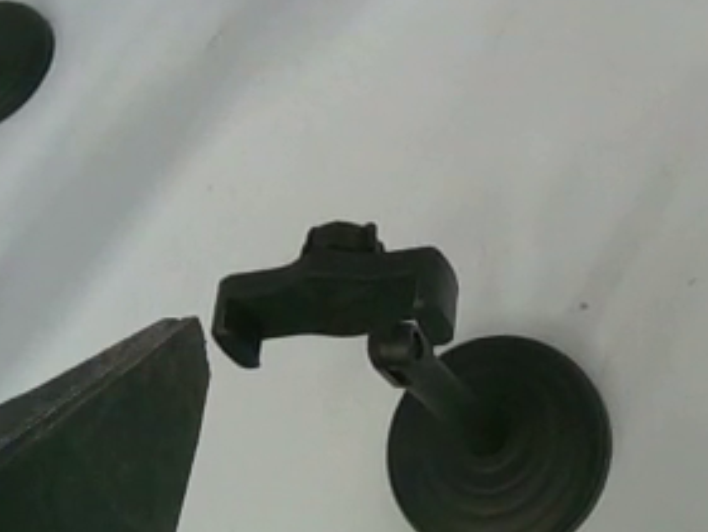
farther-by the spot at pixel [34, 46] vs the spot at pixel [626, 260]: 23.6 cm
real distance the spot at pixel [23, 323] to the spot at pixel [21, 150]: 13.8 cm
farther object (the spot at pixel [21, 150] | the spot at pixel [291, 235]): the spot at pixel [21, 150]
the spot at pixel [51, 225] distance to camera: 67.8 cm
camera depth of the spot at pixel [23, 323]: 65.1 cm
depth to the spot at pixel [530, 134]: 56.1 cm
dist the spot at pixel [291, 235] to the spot at pixel [626, 260]: 20.2 cm
